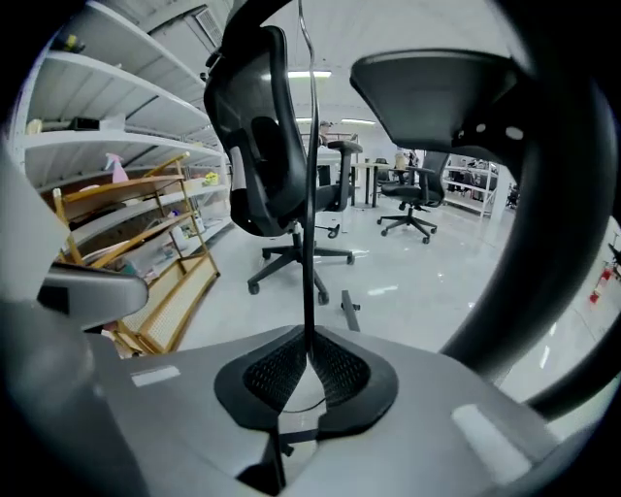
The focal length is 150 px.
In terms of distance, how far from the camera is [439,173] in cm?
92.9

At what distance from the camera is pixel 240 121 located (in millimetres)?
405

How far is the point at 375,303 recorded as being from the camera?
643mm

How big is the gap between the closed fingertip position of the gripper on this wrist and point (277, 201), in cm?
42.0

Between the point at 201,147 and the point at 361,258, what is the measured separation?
1829mm

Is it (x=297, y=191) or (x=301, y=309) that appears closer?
(x=297, y=191)

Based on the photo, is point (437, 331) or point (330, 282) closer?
point (437, 331)

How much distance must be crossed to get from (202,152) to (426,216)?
9.799 ft

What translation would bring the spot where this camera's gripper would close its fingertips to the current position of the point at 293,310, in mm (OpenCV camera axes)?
(-73, 217, 544)

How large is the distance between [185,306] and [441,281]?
1.392 metres

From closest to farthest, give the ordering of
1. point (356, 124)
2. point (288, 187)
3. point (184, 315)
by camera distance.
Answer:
point (288, 187) → point (184, 315) → point (356, 124)

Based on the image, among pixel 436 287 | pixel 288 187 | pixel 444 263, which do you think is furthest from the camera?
pixel 444 263

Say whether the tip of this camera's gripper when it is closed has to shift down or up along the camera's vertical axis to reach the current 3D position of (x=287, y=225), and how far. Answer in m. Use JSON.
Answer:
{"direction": "up", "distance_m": 0.155}

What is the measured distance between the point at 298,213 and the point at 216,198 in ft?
7.634

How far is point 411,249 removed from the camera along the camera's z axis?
105.2 centimetres

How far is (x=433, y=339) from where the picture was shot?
434 mm

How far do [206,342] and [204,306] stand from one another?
24.1 cm

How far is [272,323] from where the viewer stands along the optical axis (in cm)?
58.6

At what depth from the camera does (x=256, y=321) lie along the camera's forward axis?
597 millimetres

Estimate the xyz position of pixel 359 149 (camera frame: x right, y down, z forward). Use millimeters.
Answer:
(209, -439, 546)

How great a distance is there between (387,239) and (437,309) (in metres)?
0.813

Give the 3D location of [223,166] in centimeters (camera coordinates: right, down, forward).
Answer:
(-110.1, -107.4, 154.9)

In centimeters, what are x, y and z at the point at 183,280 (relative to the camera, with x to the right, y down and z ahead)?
(-61.6, 13.8, 57.9)

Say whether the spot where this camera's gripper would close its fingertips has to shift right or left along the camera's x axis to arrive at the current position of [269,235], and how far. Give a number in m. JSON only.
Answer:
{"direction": "left", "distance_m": 0.152}

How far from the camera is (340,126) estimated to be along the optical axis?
404.6 cm

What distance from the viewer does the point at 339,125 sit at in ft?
13.221
